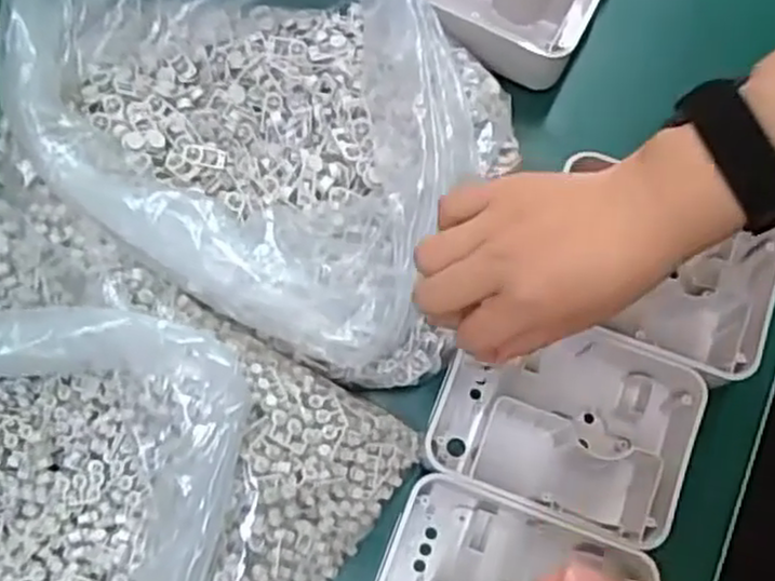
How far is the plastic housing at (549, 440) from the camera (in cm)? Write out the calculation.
Edge pixels: (447, 371), (687, 465)
True span ~ 13.9 cm
Apparent span = sqrt((687 - 447)**2 + (465 - 371)**2) = 258 px
Focal length ~ 780 px
Distance = focal length * true span / apparent span = 780 * 13.9 / 258 = 42.0 cm
